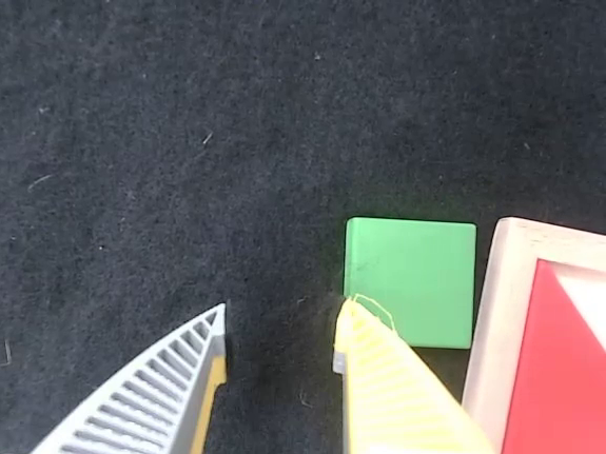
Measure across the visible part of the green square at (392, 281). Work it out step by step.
Real span ≈ 3.5 cm
Opposite edges: (344, 280), (475, 285)
Apparent span = √((475 − 344)² + (285 − 280)²) = 131 px
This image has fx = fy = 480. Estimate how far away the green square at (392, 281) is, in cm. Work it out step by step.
Distance from the camera = focal length × real span / apparent span = 480 × 3.5 / 131 = 12.8 cm
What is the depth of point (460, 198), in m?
0.140
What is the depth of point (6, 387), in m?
0.135
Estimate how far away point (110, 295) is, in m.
0.136
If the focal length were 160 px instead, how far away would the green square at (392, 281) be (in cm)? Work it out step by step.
Distance from the camera = focal length × real span / apparent span = 160 × 3.5 / 131 = 4.3 cm
